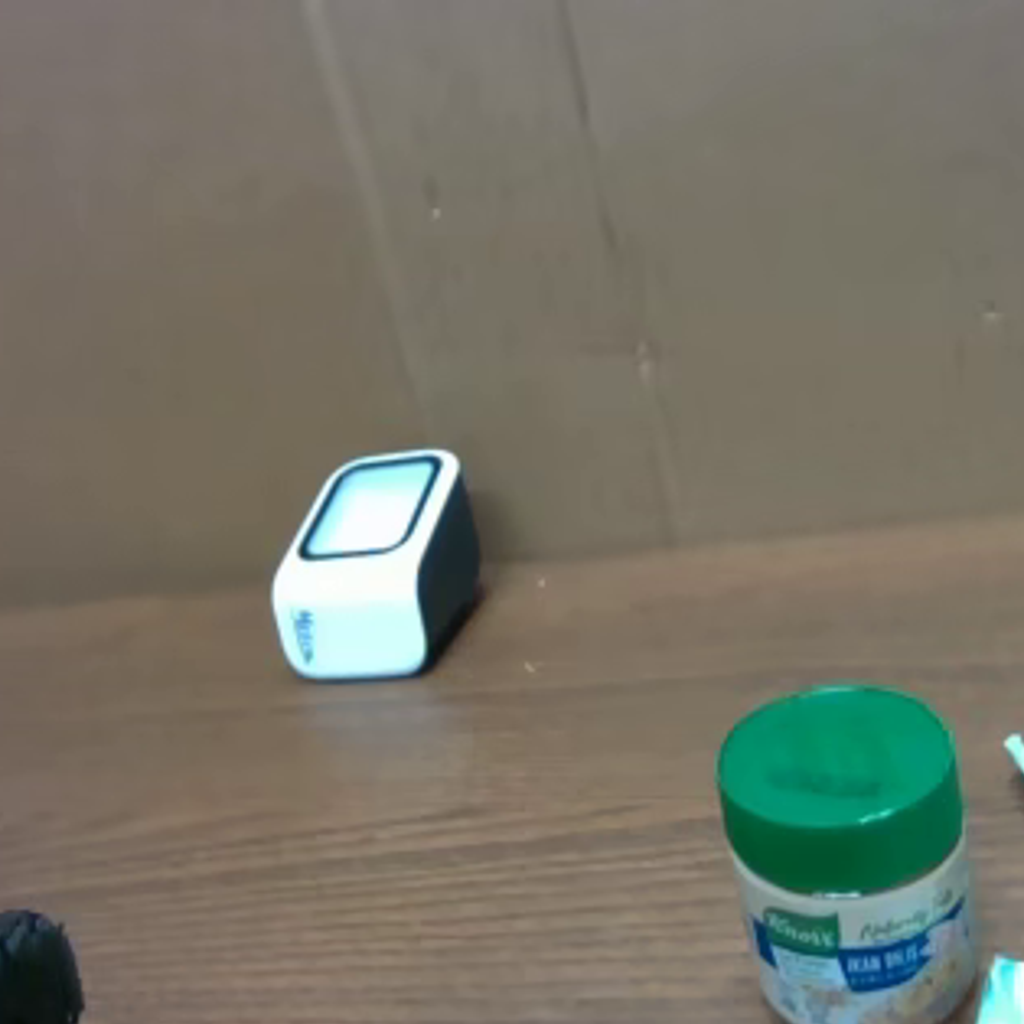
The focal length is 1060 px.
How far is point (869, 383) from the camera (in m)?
0.583
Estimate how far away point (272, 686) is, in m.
0.597
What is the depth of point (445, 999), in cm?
35.4
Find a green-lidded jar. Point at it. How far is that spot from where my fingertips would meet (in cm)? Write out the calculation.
Where the fingertips would meet: pixel (617, 971), depth ≈ 9.5 cm
Green-lidded jar: pixel (836, 764), depth ≈ 28.5 cm
Ahead = object depth − fingertip depth = 28.5 − 9.5 = 19.0 cm
Right of the fingertips ≈ 5.8 cm
Down from the fingertips ≈ 1.4 cm
Total distance = √(ahead² + right² + down²) = √(19.0² + 5.8² + 1.4²) = 19.9 cm
